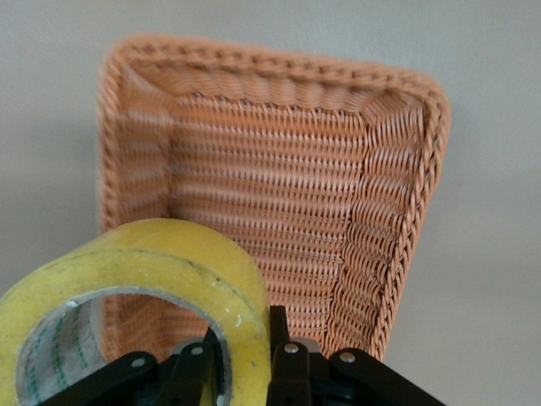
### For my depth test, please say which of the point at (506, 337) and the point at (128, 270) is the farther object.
The point at (506, 337).

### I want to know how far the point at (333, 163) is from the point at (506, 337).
263 mm.

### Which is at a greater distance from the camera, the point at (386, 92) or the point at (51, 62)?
The point at (51, 62).

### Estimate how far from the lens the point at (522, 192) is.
291 mm.

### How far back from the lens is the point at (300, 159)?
274 mm.

